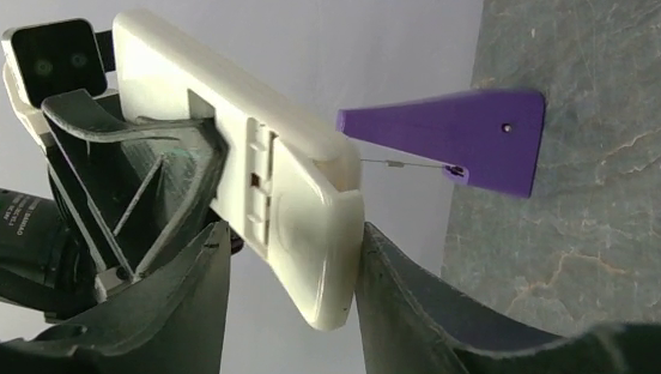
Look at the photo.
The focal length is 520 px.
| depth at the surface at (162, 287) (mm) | 93 |
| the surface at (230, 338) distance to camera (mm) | 796 |
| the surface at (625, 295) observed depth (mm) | 395 |
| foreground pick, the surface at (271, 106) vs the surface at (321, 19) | surface at (271, 106) |
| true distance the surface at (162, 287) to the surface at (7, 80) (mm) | 227 |
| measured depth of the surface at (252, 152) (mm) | 155 |
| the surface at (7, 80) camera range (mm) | 257 |
